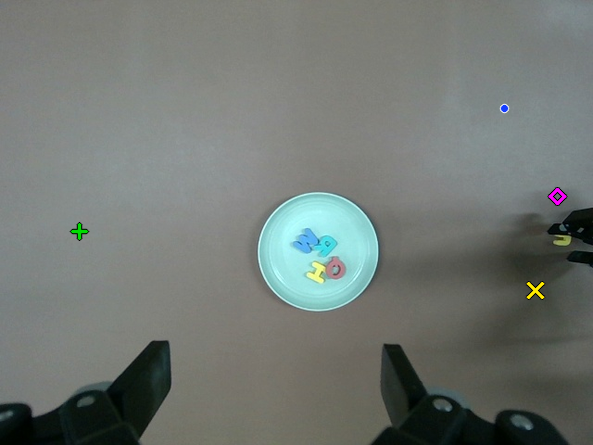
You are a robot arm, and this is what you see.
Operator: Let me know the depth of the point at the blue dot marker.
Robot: 23.7 inches
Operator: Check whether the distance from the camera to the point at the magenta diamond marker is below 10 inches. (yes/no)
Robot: no
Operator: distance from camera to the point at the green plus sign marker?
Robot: 24.1 inches
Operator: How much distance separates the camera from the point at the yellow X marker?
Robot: 25.0 inches
